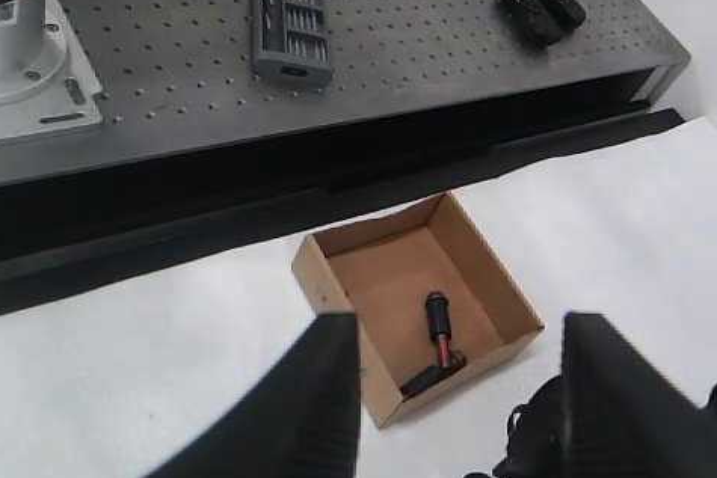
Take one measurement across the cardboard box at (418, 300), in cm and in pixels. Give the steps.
Physical size: about 15.1 cm
Opposite edges: (374, 219), (463, 383)
Size in pixels = sqrt((463 - 374)^2 + (383 - 219)^2) = 187 px
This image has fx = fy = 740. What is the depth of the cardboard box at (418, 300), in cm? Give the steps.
Distance = focal length * physical size / size in pixels = 740 * 15.1 / 187 = 59.8 cm
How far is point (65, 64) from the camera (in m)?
0.547
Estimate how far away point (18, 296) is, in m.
0.502
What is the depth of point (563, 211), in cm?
76.3
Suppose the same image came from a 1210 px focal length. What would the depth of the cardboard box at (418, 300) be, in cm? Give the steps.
Distance = focal length * physical size / size in pixels = 1210 * 15.1 / 187 = 97.7 cm
